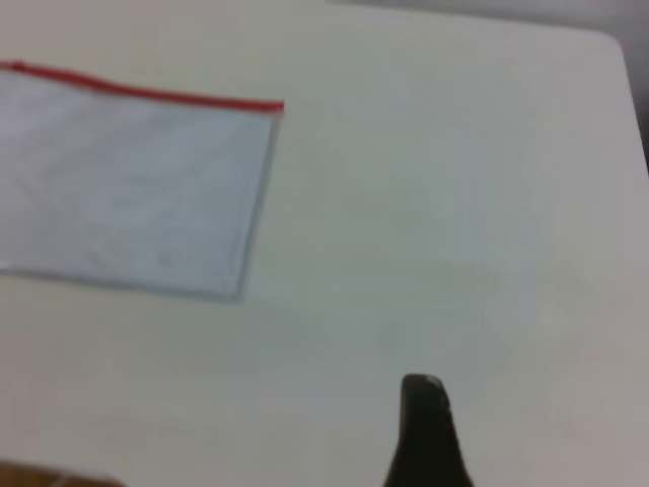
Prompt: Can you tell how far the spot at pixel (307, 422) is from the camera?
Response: 18.6 inches.

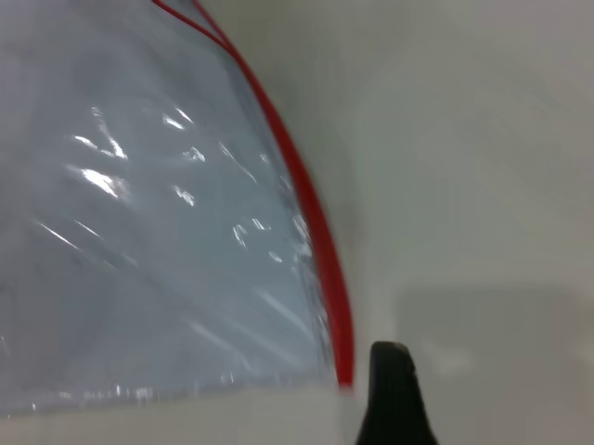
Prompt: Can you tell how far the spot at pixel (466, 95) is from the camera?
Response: 12.7 inches.

